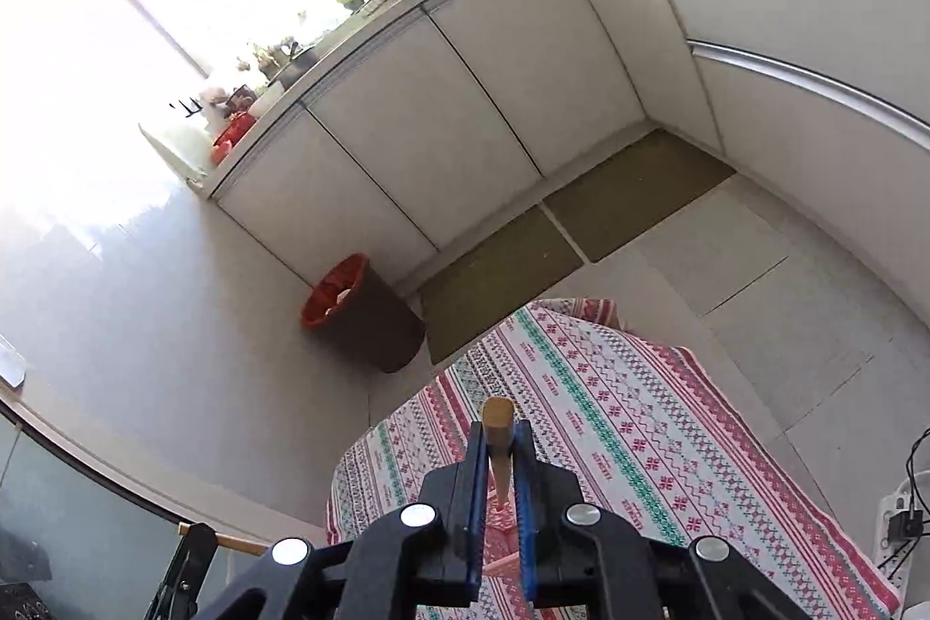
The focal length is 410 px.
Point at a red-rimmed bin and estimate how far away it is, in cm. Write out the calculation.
Position in the image: (368, 323)
Endpoints: (337, 348), (394, 292)
Size in pixels = sqrt((394 - 337)^2 + (348 - 292)^2) = 80 px
Physical size ≈ 22.9 cm
Distance from the camera = focal length * physical size / size in pixels = 410 * 22.9 / 80 = 117.4 cm
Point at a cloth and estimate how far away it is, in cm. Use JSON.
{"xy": [625, 410], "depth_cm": 47.5}
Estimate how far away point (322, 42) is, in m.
1.120
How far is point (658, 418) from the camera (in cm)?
44.5
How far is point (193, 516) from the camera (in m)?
0.418
